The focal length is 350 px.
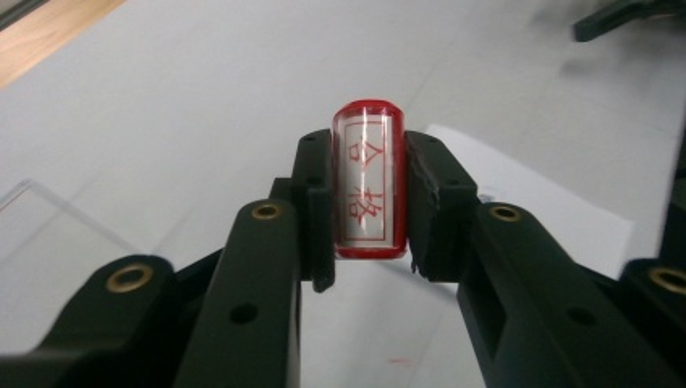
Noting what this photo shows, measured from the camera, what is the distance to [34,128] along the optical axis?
0.275 metres

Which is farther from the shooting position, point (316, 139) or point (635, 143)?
point (635, 143)

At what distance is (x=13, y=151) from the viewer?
26.5 centimetres

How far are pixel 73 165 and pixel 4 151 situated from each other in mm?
57

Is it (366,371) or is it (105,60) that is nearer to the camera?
(366,371)

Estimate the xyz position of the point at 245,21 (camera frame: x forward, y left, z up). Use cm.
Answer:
(33.6, 9.4, 16.6)

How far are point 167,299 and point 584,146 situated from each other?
12.38 inches

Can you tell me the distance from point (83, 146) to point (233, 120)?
11.5 cm

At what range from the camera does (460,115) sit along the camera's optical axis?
11.30 inches

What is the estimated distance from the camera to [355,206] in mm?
103

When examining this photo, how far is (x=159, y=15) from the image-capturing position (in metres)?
0.338

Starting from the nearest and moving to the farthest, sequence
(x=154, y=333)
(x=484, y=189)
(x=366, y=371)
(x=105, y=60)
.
(x=154, y=333)
(x=366, y=371)
(x=484, y=189)
(x=105, y=60)

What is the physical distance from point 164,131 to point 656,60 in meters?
0.440

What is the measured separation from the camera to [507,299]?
64mm

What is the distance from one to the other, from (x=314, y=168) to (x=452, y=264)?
0.141ft

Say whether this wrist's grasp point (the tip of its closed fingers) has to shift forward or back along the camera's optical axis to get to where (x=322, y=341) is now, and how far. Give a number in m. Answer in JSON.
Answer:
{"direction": "forward", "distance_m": 0.101}

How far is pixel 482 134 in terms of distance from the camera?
10.96 inches

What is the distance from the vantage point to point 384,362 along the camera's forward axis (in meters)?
0.204

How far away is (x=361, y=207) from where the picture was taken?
0.103 meters

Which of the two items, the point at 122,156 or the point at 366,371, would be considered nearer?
the point at 366,371

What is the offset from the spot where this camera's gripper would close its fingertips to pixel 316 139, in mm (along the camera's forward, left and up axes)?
(1, 13, 12)

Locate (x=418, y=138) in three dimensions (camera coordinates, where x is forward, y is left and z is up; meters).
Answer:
(0.109, -0.023, 0.017)

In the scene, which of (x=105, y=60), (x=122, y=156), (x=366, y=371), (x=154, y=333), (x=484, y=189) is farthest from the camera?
(x=105, y=60)

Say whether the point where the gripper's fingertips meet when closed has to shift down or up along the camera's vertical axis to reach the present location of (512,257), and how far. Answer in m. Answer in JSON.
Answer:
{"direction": "down", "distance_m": 0.017}

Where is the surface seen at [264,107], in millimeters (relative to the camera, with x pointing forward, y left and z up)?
(288, 65, 71)

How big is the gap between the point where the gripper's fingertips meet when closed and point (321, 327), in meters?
0.136

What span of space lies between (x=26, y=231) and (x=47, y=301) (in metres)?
0.055
